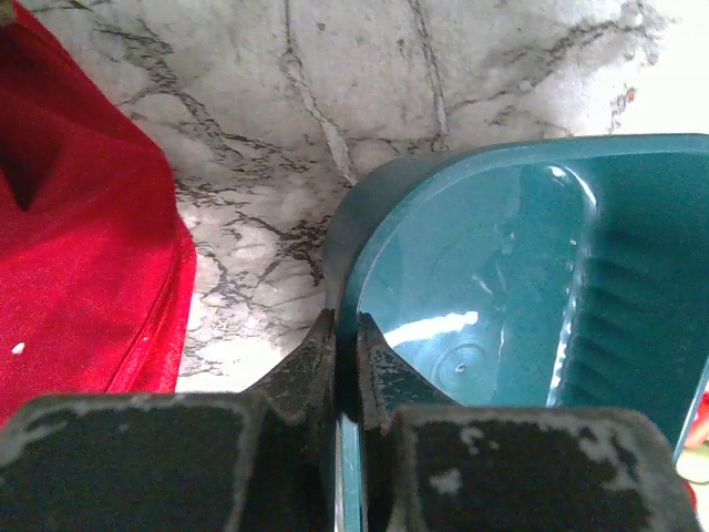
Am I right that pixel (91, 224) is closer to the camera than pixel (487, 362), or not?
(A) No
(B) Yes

B

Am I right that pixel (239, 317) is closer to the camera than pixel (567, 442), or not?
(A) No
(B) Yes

A

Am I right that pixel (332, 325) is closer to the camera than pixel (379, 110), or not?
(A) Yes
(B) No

A

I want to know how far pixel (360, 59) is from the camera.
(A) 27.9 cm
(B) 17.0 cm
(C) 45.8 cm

B

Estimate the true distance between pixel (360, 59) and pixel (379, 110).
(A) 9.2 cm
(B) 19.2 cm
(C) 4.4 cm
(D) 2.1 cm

D

